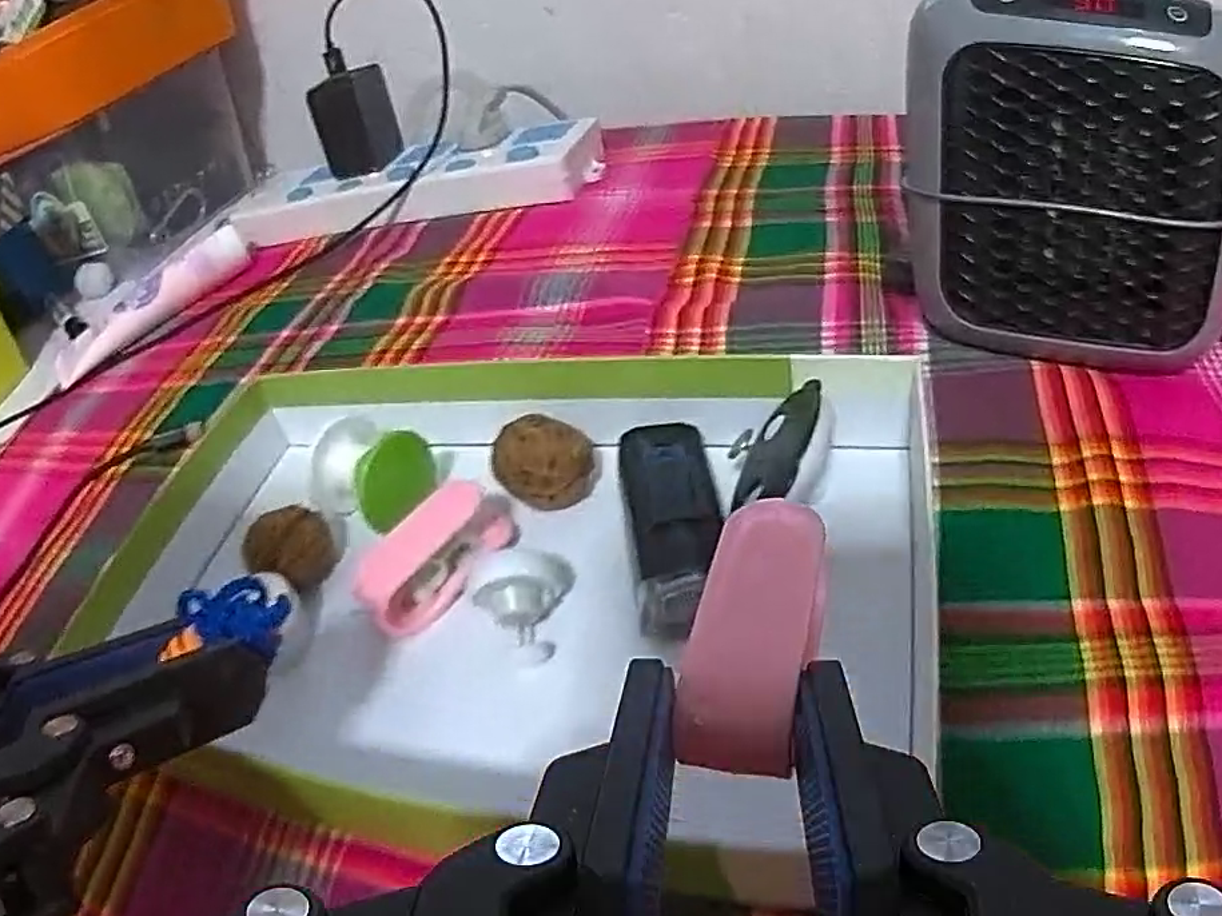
<question>What distance is there between the pink case @ column 452, row 526 and the grey heater @ column 1082, row 122?
A) 8.5in
B) 14.9in</question>
<answer>A)</answer>
<question>I need the width of the pink case @ column 452, row 526.
A) 2.1in
B) 1.0in
C) 0.5in
D) 0.2in</question>
<answer>B)</answer>
<question>How far away from the viewer does the pink case @ column 452, row 526 sit?
A) 1.8in
B) 3.9in
C) 8.5in</question>
<answer>C)</answer>
